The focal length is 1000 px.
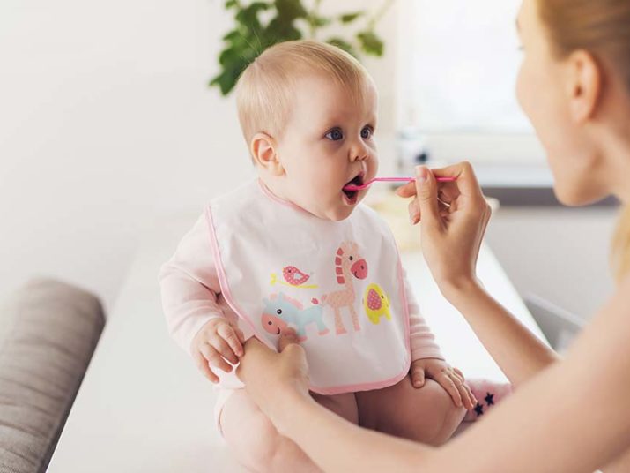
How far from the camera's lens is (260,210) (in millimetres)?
1153

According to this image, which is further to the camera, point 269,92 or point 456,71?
point 456,71

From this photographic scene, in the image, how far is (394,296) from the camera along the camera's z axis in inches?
46.5

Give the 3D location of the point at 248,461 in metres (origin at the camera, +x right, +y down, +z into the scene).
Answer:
(-0.07, 0.24, 1.07)

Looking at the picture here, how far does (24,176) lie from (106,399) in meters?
1.19

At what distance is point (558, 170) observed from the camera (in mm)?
886

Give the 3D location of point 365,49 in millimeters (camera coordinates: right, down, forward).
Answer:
(107, -398, 2128)

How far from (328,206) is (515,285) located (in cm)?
157

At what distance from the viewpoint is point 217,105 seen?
2313mm

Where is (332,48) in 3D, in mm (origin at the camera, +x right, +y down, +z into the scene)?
(20, -210, 1116)

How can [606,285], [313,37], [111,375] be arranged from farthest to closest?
1. [606,285]
2. [313,37]
3. [111,375]

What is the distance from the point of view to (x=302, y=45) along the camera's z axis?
1.12 meters

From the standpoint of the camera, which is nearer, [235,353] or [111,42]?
[235,353]

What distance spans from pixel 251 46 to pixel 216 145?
36cm

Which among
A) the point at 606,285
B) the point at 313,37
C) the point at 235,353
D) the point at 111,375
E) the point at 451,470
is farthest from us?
the point at 606,285

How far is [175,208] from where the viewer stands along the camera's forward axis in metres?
2.36

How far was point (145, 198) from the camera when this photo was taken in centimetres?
236

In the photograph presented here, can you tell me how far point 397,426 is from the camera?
3.68ft

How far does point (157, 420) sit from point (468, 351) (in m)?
0.46

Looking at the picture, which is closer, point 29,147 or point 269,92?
point 269,92

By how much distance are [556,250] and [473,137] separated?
1.29 feet

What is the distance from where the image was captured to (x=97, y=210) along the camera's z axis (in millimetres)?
2371

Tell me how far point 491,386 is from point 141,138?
1364 mm
